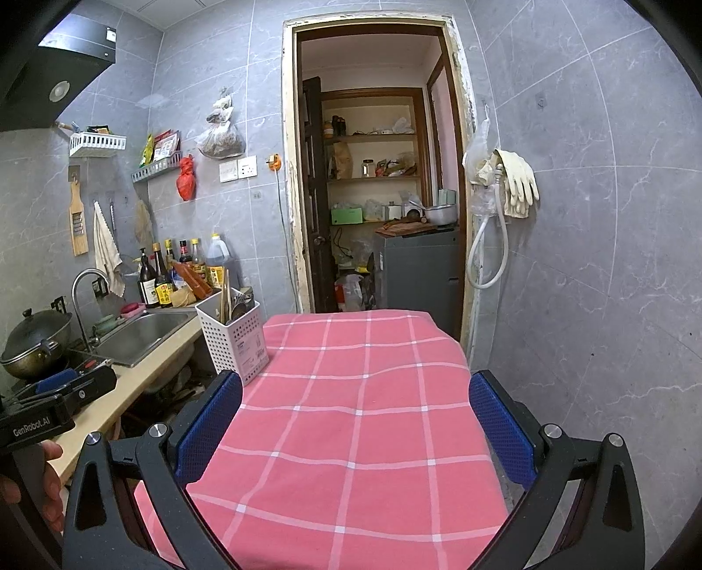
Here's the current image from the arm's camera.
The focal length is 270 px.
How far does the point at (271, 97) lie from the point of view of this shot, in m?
0.837m
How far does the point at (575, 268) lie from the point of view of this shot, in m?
0.530m
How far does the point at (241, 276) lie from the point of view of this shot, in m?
1.091m
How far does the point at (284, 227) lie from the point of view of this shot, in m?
1.022m
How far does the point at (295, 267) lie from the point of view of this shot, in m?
1.077m
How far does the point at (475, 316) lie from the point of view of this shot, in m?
1.089m
